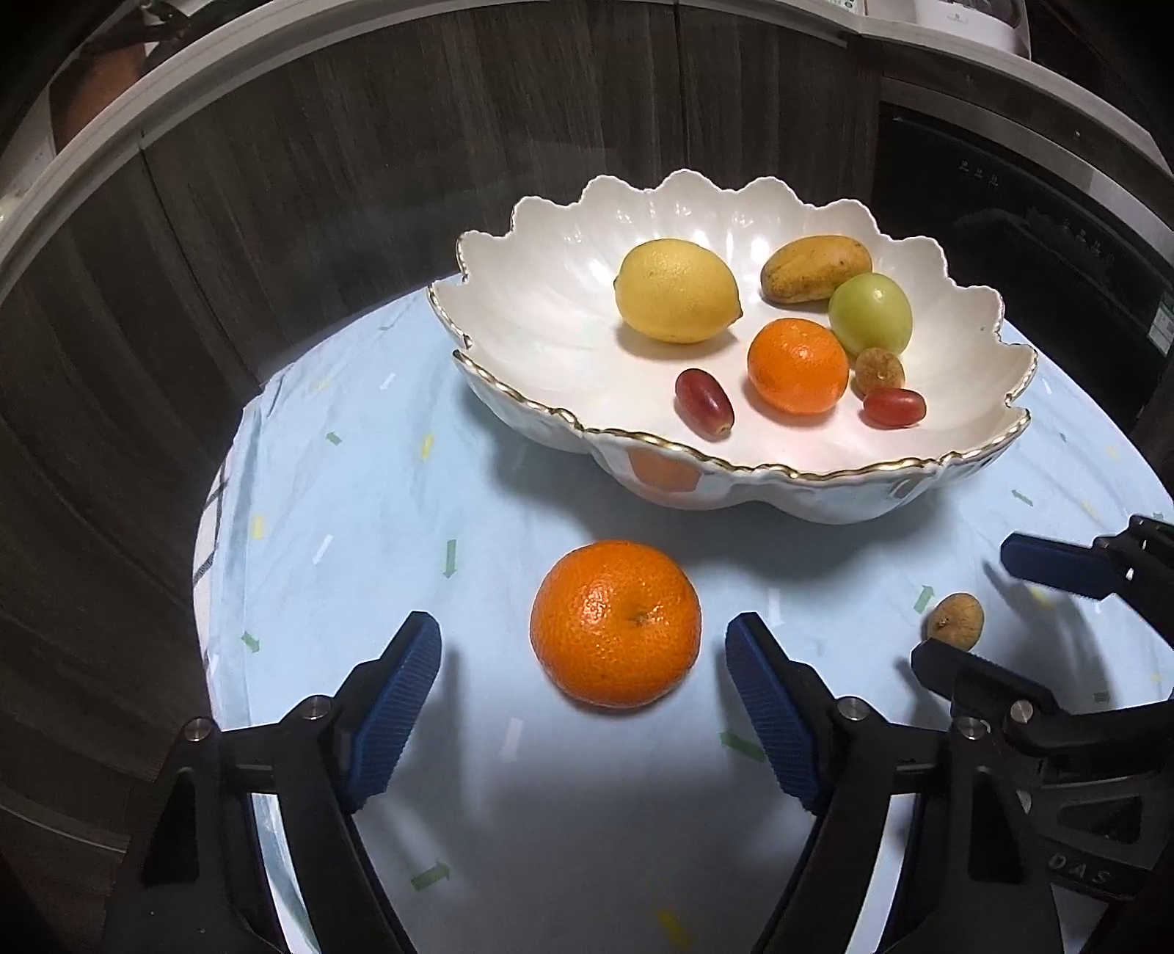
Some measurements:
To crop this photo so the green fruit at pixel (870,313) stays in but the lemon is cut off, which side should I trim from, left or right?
left
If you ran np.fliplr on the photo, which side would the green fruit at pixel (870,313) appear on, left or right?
left
